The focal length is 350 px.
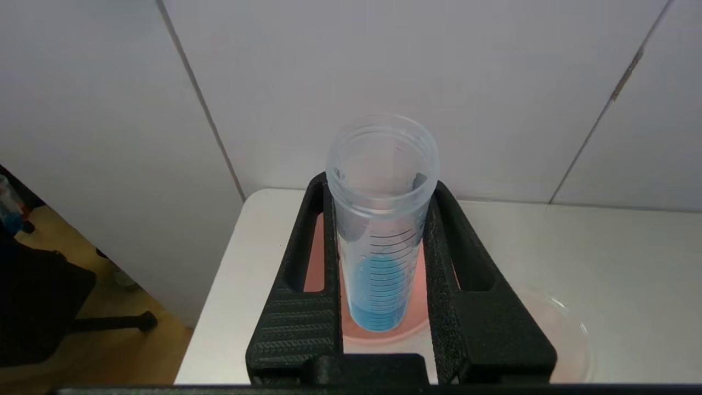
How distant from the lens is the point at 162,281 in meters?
0.854

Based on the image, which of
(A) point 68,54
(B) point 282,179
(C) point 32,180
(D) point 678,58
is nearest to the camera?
(D) point 678,58

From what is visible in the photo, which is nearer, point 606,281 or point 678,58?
point 678,58

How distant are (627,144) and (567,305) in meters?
0.176

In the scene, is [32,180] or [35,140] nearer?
[35,140]

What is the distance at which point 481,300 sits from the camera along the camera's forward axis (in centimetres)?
7.5

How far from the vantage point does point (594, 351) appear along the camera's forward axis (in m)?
0.330

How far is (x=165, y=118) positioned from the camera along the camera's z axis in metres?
0.405

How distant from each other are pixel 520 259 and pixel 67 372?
1.355m

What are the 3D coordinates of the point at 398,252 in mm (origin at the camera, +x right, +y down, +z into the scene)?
(17, 19, 118)

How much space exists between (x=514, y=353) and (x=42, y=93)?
0.528 meters

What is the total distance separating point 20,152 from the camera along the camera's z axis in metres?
0.508

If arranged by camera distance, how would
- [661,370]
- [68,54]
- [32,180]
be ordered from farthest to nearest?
1. [32,180]
2. [68,54]
3. [661,370]

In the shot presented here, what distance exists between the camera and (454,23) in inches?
11.31

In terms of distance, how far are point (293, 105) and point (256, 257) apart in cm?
18.1

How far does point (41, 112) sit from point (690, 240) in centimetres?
77.5

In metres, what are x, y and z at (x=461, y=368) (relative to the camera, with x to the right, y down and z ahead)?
(0.022, 0.033, 0.067)

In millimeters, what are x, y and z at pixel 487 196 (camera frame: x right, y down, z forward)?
(177, 2, 445)

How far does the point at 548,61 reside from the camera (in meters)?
0.303

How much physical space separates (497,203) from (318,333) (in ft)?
1.389

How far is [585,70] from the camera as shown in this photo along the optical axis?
30.6 cm

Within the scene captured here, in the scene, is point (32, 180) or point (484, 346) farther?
point (32, 180)

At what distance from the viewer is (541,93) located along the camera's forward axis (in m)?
0.327
